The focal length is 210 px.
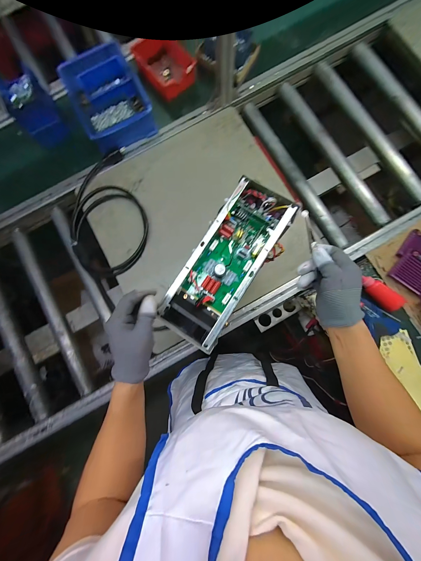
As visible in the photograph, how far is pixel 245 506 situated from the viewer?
159 millimetres

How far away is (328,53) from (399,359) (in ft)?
3.43

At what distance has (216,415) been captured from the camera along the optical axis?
0.23 meters

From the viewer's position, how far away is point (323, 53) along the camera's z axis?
2.462 feet

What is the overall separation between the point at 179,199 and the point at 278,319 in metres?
0.49

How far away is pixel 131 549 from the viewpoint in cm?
14.0

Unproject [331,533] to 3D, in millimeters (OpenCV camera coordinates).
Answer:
(84, 175, 146)

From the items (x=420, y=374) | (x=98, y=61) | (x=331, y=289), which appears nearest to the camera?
(x=331, y=289)

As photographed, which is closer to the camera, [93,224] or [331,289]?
[331,289]

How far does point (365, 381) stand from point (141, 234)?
0.64 metres

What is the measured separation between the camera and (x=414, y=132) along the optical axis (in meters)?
0.74

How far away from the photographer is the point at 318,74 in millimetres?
759

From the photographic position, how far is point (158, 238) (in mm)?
657

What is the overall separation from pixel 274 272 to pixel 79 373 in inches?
28.19

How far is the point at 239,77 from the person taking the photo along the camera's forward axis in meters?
0.71

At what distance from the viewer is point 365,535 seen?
0.14 meters

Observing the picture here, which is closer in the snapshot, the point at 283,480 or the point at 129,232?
the point at 283,480

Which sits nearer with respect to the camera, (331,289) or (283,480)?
(283,480)

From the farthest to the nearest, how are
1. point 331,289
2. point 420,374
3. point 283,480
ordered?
point 420,374
point 331,289
point 283,480

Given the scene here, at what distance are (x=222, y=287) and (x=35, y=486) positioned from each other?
1418 millimetres

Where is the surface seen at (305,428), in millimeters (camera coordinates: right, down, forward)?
(94, 147, 209)

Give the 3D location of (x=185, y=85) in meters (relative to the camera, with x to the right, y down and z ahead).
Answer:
(-0.086, -0.660, 0.712)

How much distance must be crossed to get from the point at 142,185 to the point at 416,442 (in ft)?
2.71
